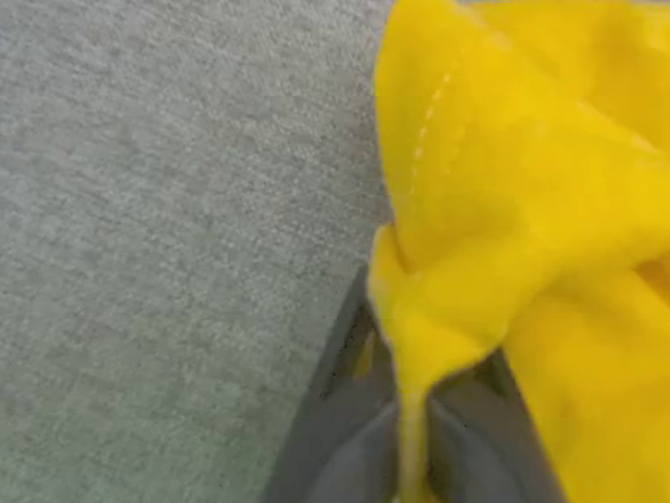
Checking the surface at (181, 167) against the surface at (293, 471), the farther from the camera turns out to be the surface at (181, 167).
The picture puts the surface at (409, 345) at a depth of 0.086 m.
The camera depth at the surface at (508, 71) is 0.101 m.
In camera coordinates, the surface at (188, 390) has a depth of 0.117 m.
The distance from the camera to the surface at (249, 364) is 0.118 m.
The surface at (293, 471) and the surface at (249, 364) sit about 0.047 m from each other.
The surface at (622, 161) sits 0.095 m from the camera.
